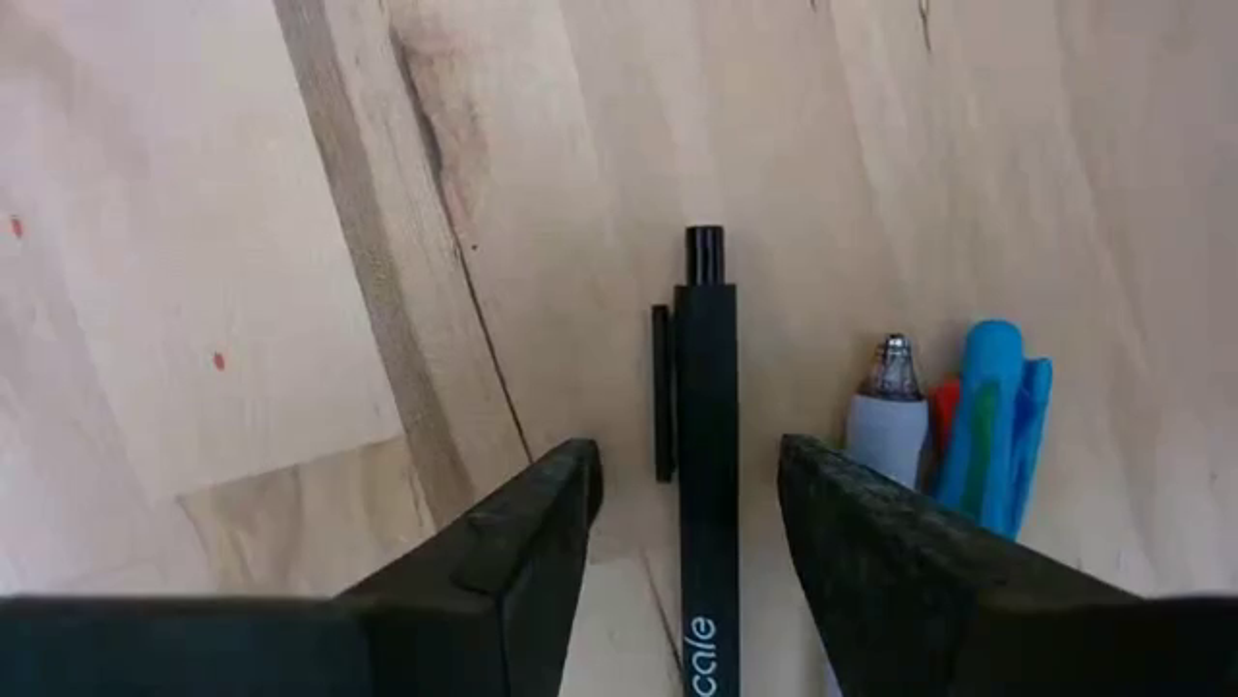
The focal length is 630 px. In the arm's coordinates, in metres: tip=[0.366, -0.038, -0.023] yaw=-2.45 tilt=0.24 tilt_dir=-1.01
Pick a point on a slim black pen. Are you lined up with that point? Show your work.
Slim black pen: at (707, 486)
Spot straight below the gripper: (681, 457)
Error right in the image ≈ 0.001 m
Error up in the image ≈ 0.002 m
Image right, in the arm's axes = (cos(yaw), sin(yaw)) = (cos(-2.45), sin(-2.45)) = (-0.770, -0.638)
Image up, in the arm's axes = (-sin(yaw), cos(yaw)) = (0.638, -0.770)
Move = error right × image right + error up × image up = 0.001 × (-0.770, -0.638) + 0.002 × (0.638, -0.770) = (0.001, -0.002) m
Goal = tip + move = (0.366, -0.038) + (0.001, -0.002) = (0.367, -0.040) m
Length of the move = √(0.001² + (-0.002)²) = 0.002 m
Lined up (within 0.02 m)? 0.002 < 0.02, so yes
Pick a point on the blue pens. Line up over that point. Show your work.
Blue pens: at (991, 426)
Spot straight below the gripper: (681, 457)
Error right in the image ≈ 0.041 m
Error up in the image ≈ 0.010 m
Image right, in the arm's axes = (cos(yaw), sin(yaw)) = (cos(-2.45), sin(-2.45)) = (-0.770, -0.638)
Image up, in the arm's axes = (-sin(yaw), cos(yaw)) = (0.638, -0.770)
Move = error right × image right + error up × image up = 0.041 × (-0.770, -0.638) + 0.010 × (0.638, -0.770) = (-0.025, -0.034) m
Goal = tip + move = (0.366, -0.038) + (-0.025, -0.034) = (0.341, -0.072) m
Length of the move = √((-0.025)² + (-0.034)²) = 0.042 m
Lined up already (within 0.02 m)? 0.042 ≥ 0.02, so no
